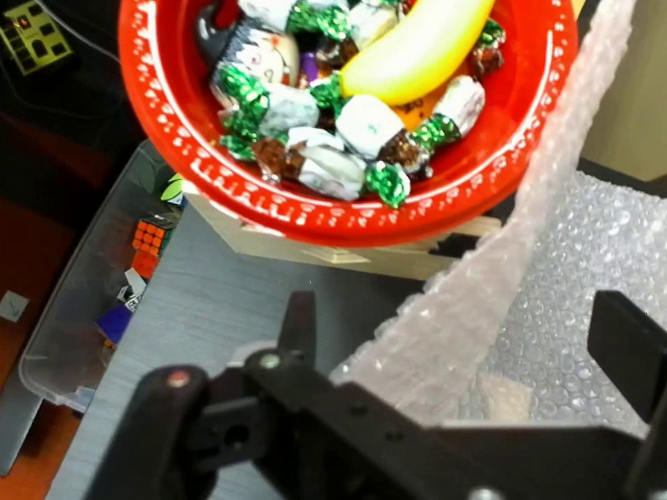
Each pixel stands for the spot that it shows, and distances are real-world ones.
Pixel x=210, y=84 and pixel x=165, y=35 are 0.022 m apart.
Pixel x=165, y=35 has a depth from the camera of 0.189 m.
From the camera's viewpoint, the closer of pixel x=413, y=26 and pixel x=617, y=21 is pixel x=617, y=21.
